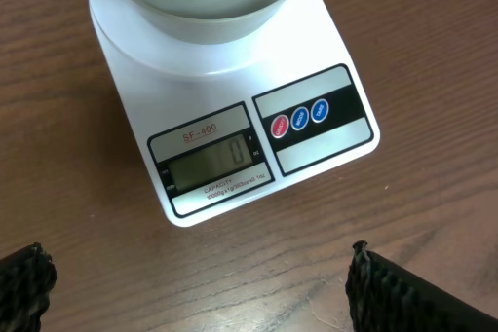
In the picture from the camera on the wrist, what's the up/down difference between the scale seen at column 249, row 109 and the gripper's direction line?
Up 10 millimetres.
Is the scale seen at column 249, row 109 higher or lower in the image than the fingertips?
Higher.
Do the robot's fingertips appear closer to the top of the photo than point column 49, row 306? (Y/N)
Y.
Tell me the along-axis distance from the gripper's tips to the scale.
Approx. 127 millimetres.
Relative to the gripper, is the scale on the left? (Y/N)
N.
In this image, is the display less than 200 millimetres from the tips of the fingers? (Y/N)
Y.
